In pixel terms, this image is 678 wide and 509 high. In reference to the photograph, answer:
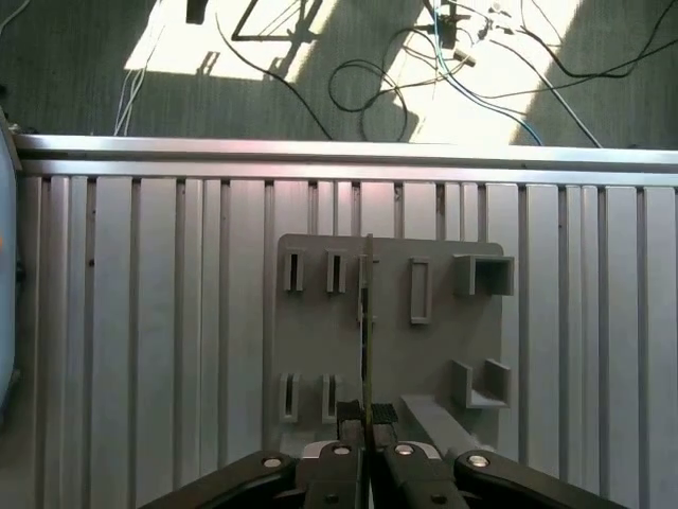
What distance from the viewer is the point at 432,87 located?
1.247m

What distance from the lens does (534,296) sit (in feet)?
1.293

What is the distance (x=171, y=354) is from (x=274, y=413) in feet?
0.348

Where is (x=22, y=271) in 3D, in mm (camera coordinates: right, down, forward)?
(-267, 10, 353)

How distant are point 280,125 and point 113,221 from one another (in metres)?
0.914

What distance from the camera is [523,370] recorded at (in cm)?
39.1

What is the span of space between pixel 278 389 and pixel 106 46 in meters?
1.265

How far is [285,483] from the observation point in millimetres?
101

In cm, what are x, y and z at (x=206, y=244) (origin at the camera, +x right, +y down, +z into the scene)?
(-11.9, -1.5, 38.0)

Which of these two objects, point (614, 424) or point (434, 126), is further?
point (434, 126)

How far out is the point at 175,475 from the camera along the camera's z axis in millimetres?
370

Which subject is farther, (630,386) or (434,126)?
(434,126)

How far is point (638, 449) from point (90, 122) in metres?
1.395

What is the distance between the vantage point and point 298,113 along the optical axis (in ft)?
4.006

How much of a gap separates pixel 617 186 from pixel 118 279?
477 millimetres

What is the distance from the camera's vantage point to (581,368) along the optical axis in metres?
0.394

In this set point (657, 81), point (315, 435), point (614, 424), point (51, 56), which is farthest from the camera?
point (657, 81)

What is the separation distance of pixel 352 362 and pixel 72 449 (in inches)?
10.18

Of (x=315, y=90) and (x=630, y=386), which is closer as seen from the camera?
(x=630, y=386)

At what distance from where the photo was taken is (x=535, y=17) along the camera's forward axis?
1.274 m

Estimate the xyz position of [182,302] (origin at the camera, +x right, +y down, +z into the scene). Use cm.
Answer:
(-13.9, 3.8, 37.7)

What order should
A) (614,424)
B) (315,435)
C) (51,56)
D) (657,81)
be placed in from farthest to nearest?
(657,81), (51,56), (614,424), (315,435)

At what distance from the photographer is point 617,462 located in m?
0.394
